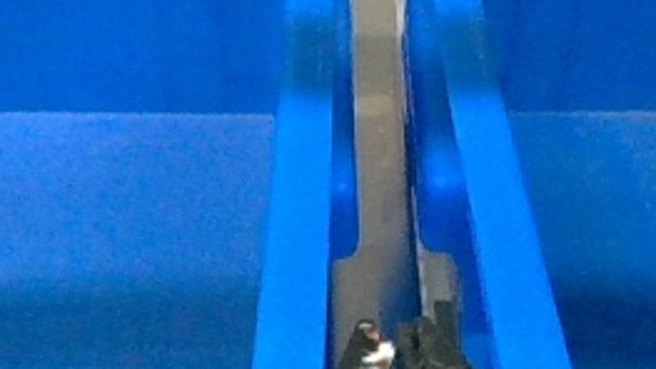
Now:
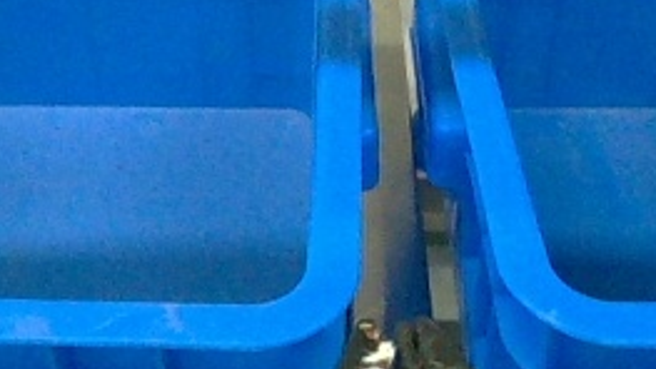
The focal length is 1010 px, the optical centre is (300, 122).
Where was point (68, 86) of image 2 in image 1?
[11, 90]
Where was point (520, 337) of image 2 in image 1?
out of view
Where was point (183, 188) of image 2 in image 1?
[140, 212]
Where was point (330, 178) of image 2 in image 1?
[288, 267]
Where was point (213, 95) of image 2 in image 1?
[177, 100]
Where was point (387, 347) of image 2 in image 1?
on the gripper
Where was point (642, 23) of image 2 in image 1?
out of view
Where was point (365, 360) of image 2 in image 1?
on the gripper
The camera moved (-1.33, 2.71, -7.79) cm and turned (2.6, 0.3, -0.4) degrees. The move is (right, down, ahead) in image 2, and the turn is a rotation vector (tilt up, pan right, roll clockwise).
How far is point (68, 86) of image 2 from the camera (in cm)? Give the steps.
In image 1: (11, 90)
Lens distortion: small
Corrected for the turn = (11, 90) rotated by (-2.6, -0.3, 0.4) degrees = (5, 134)
Shift in x = 5 - 68 = -63 px
Pixels from centre = 5 - 300 = -295 px
Depth = (focal length * move right - pixels from centre * move ahead) / shift = (1010 * (-1.33) - (-295) * (-7.79)) / (-63) = (-1343.3 - 2298.05) / (-63) = -3641.35 / (-63) = 57.8 cm
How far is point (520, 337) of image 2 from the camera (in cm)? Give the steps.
In image 1: out of view, so can't triangulate
Depth: about 27.5 cm
